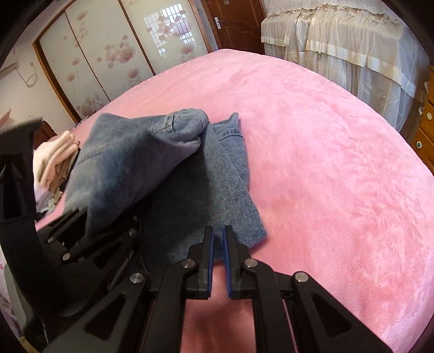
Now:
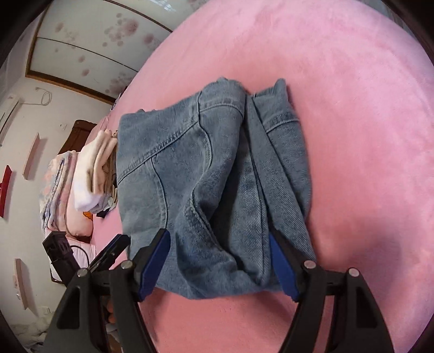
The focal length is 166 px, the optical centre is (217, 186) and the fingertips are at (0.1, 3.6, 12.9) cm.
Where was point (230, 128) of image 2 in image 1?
[195, 131]
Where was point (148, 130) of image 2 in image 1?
[125, 126]
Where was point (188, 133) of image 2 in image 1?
[161, 132]
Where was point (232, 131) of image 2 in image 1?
[196, 133]
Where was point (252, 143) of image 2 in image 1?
[208, 144]
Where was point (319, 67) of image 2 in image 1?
[265, 109]
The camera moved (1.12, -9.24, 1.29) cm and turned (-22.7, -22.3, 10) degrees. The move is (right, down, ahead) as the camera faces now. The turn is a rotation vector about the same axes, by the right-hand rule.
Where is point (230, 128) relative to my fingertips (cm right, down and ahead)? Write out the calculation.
Match in image 1: (195, 131)
Lens distortion: small
With the camera's turn undone = (195, 131) rotated by (22.7, 22.3, -10) degrees = (245, 40)
Disparity in y = 40 - 128 = -88 px
Pixels from centre = 40 - 186 = -146 px
Depth = (focal length × move down - pixels from centre × move ahead) / disparity = (166 × (-9.24) - (-146) × 1.29) / (-88) = (-1533.84 - (-188.34)) / (-88) = -1345.5 / (-88) = 15.3 cm
Right of the camera ≈ 1.3 cm
Down from the camera ≈ -5.6 cm
From the fingertips = (right, down, depth) - fingertips = (1.3, -5.6, 15.3) - (0.1, 3.6, 12.9) = (1.2, -9.2, 2.4) cm
Between the fingers? no
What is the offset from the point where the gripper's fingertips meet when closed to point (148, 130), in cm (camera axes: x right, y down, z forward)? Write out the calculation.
Match in image 1: (125, 126)
Lens distortion: noticeable, but triangulation still works here
With the camera's turn undone = (125, 126) rotated by (22.7, 22.3, -10) degrees = (172, 66)
Disparity in y = 66 - 130 = -64 px
Pixels from centre = 66 - 186 = -120 px
Depth = (focal length × move down - pixels from centre × move ahead) / disparity = (166 × (-9.24) - (-120) × 1.29) / (-64) = (-1533.84 - (-154.8)) / (-64) = -1379.04 / (-64) = 21.5 cm
Right of the camera ≈ -9.9 cm
Down from the camera ≈ -8.1 cm
From the fingertips = (right, down, depth) - fingertips = (-9.9, -8.1, 21.5) - (0.1, 3.6, 12.9) = (-10.0, -11.7, 8.6) cm
Between the fingers? no
